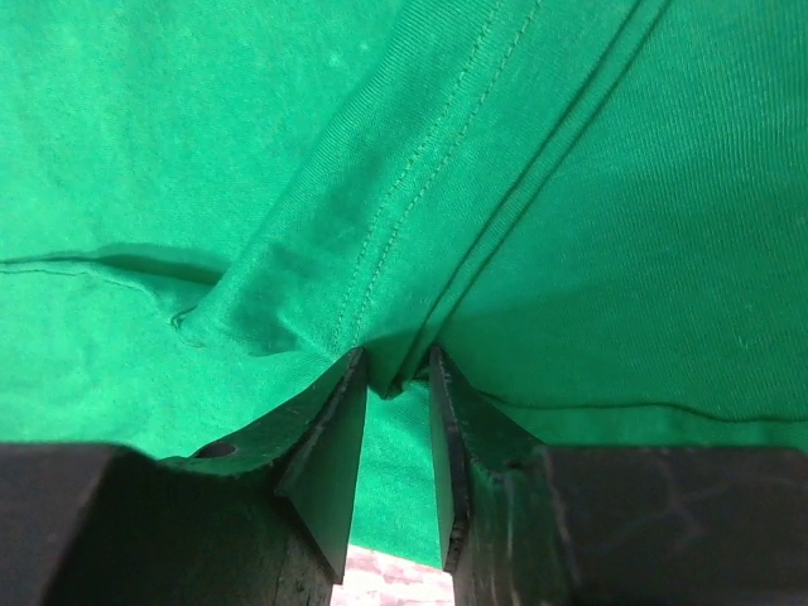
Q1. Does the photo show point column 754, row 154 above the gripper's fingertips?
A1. yes

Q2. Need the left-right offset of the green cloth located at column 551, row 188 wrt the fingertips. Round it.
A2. 0.04 m right

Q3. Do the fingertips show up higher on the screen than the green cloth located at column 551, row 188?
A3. no

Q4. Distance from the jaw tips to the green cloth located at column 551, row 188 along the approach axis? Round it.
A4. 0.01 m

